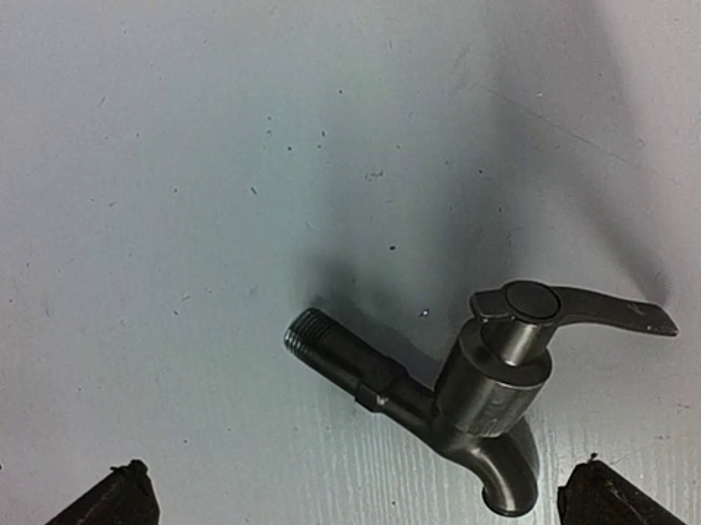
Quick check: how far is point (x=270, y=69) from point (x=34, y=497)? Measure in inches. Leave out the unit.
13.2

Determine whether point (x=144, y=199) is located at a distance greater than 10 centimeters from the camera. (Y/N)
Y

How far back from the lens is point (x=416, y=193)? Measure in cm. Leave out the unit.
18.4

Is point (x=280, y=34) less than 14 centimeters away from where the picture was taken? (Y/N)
N

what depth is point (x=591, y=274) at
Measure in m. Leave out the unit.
0.159

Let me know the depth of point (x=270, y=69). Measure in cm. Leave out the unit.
21.1

